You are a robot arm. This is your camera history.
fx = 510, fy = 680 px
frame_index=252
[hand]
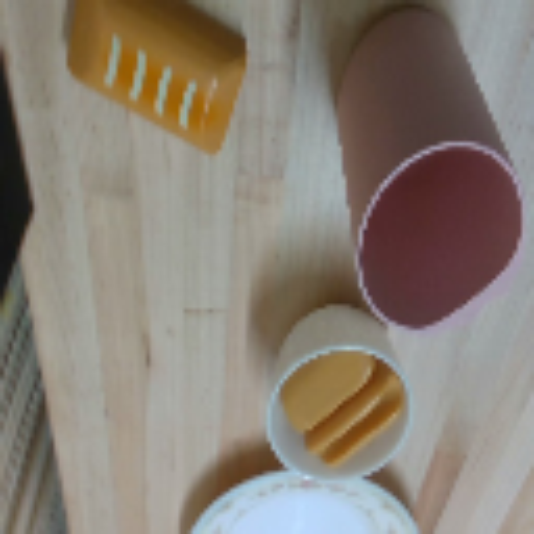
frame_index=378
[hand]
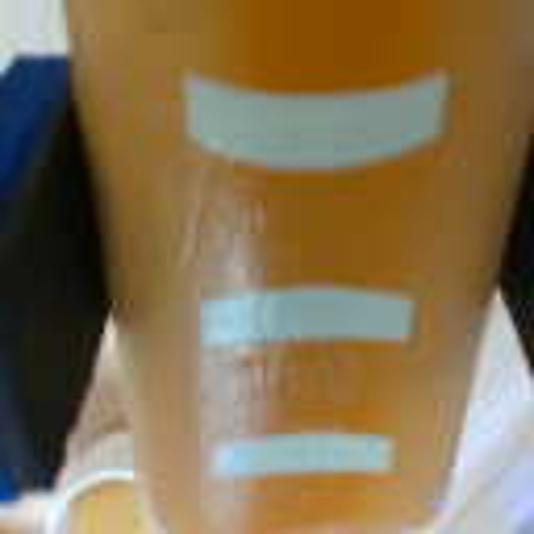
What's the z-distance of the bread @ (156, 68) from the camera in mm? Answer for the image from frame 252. 282
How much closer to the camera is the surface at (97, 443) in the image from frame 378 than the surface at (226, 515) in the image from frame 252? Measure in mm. 114
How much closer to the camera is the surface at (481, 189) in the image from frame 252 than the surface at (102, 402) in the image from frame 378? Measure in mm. 113
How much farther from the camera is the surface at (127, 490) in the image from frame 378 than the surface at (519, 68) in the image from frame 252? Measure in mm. 68
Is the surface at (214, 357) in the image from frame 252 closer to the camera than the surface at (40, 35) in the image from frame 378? no
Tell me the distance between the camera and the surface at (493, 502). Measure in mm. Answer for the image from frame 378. 430
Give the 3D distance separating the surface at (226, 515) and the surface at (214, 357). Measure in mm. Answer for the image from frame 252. 137
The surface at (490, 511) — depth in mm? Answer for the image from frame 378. 433
